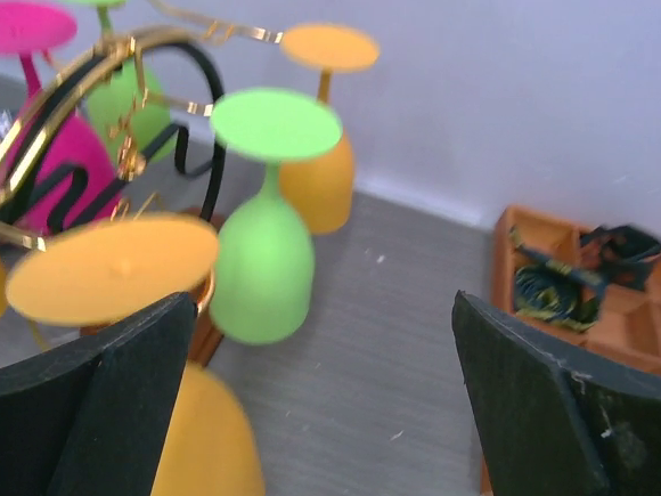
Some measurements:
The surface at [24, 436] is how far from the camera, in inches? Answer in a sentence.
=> The surface at [24, 436] has a depth from the camera of 3 in.
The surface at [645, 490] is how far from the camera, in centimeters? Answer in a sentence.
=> Measured from the camera, the surface at [645, 490] is 6 cm away.
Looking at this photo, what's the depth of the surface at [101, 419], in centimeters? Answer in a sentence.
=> The range from the camera to the surface at [101, 419] is 9 cm.
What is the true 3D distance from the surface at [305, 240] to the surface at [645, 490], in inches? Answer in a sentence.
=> The real-world distance between the surface at [305, 240] and the surface at [645, 490] is approximately 10 in.
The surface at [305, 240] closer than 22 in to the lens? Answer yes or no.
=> yes
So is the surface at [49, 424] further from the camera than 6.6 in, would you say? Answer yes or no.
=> no
